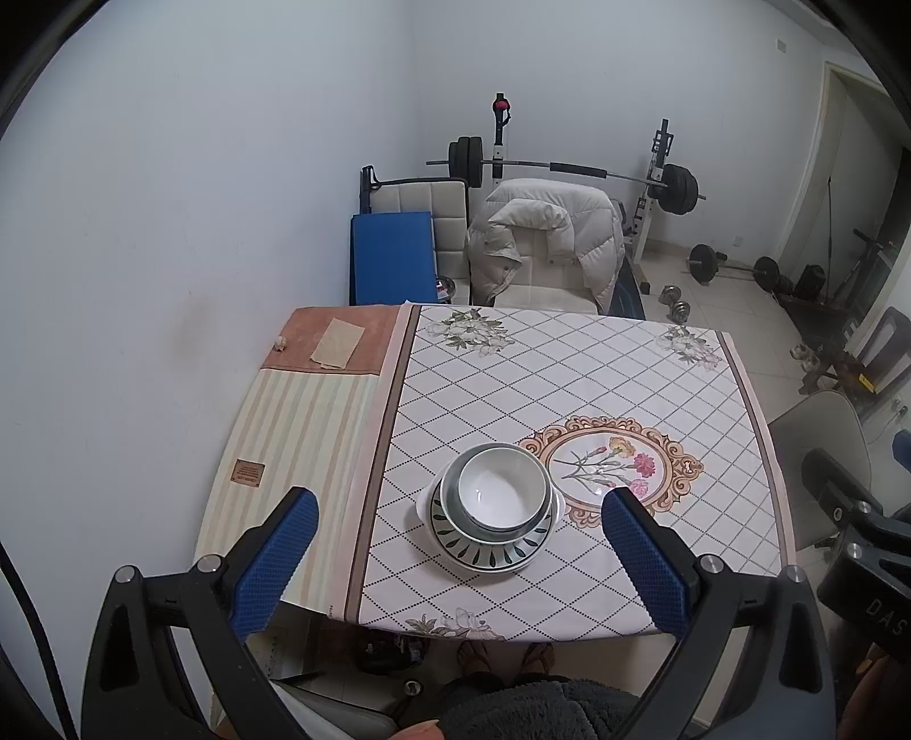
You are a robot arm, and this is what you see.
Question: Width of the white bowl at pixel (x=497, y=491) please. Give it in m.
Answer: Roughly 0.119 m.

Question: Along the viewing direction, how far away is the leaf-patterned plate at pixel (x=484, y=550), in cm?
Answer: Roughly 45.0 cm.

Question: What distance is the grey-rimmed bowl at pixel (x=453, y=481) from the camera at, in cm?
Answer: Roughly 46.8 cm.

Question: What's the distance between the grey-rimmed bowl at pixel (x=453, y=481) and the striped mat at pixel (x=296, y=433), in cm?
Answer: Roughly 35.9 cm.

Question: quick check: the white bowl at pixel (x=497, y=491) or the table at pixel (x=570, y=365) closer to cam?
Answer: The white bowl.

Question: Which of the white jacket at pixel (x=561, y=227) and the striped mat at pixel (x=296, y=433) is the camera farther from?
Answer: The white jacket.

